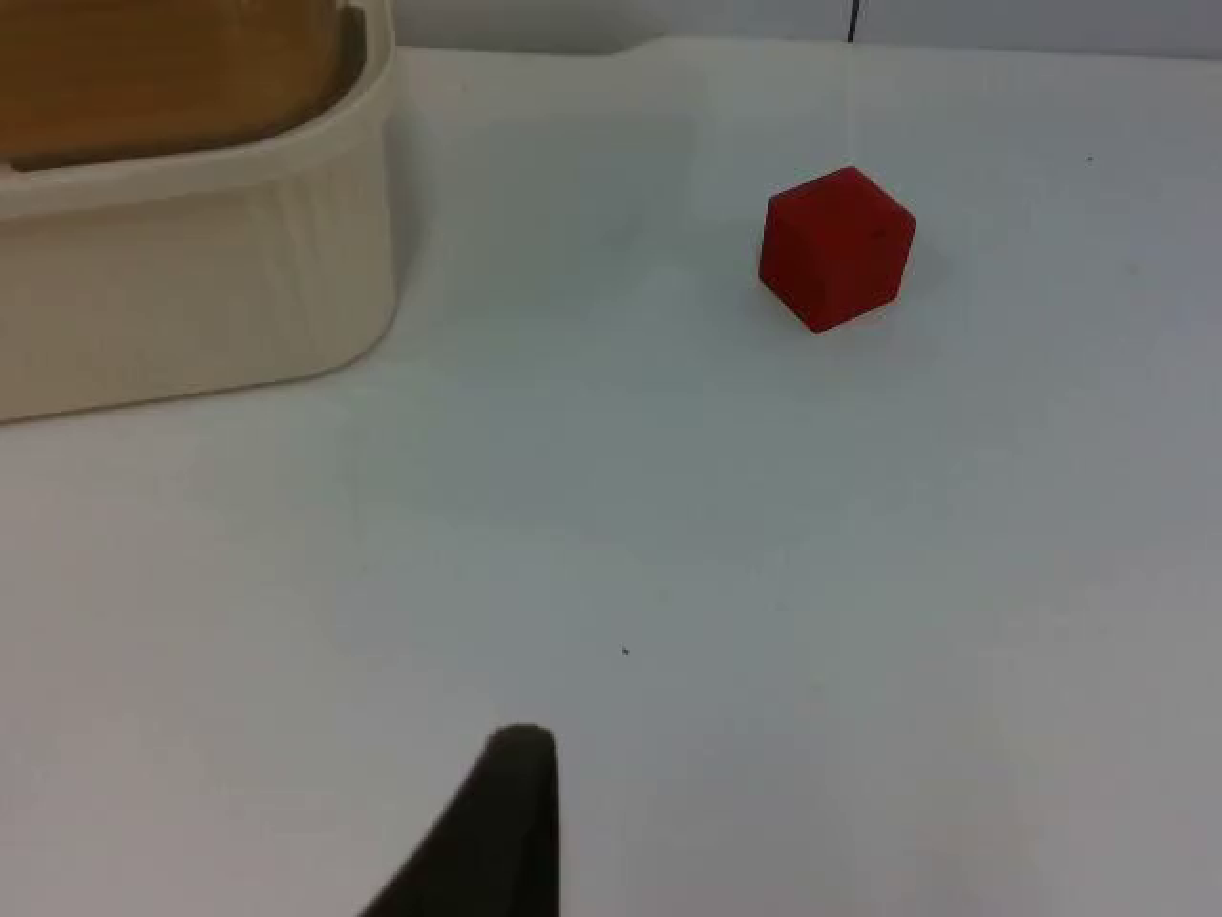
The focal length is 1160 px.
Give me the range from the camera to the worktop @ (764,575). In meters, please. Estimated at 0.474 m.
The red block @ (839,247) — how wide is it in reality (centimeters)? Maybe 7.9 cm.
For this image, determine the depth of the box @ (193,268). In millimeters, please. Maybe 471 mm.
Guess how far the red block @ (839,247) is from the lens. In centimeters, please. Close to 53.5 cm.
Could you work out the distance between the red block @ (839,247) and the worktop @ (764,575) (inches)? About 6.5 in apart.
